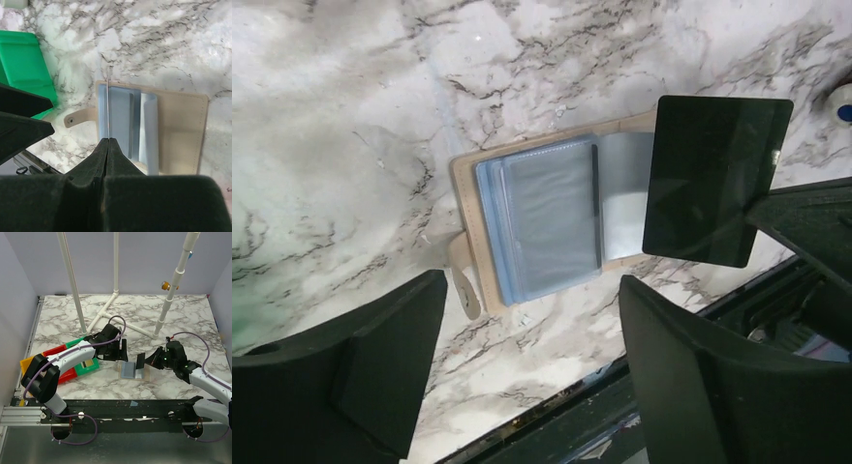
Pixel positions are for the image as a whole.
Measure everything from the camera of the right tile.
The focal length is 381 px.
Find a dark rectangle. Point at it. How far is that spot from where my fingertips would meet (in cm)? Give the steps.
Where the fingertips would meet: pixel (528, 284), depth: about 14.9 cm
Dark rectangle: pixel (716, 179), depth: about 17.8 cm
Forward = object depth - fingertip depth = 17.8 - 14.9 = 2.9 cm
Right of the fingertips: about 8.8 cm
Down from the fingertips: about -4.6 cm
Straight-line distance = sqrt(forward^2 + right^2 + down^2) = sqrt(2.9^2 + 8.8^2 + (-4.6)^2) = 10.3 cm
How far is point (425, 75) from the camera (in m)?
0.174
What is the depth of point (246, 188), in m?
0.162
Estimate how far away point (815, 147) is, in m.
0.329
